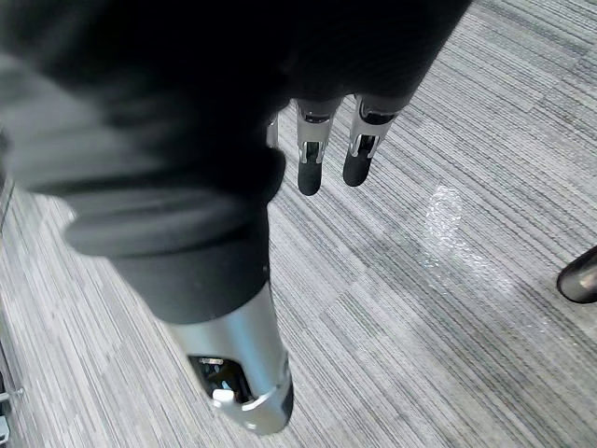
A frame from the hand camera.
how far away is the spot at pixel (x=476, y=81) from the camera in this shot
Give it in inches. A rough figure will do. ~22 inches
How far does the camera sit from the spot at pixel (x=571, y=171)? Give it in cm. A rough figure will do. ~47 centimetres
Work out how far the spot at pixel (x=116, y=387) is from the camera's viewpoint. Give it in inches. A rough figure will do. ~43 inches
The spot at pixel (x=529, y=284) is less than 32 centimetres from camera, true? no
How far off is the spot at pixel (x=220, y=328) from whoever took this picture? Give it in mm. ~69 millimetres
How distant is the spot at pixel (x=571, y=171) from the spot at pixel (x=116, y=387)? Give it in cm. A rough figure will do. ~147 centimetres
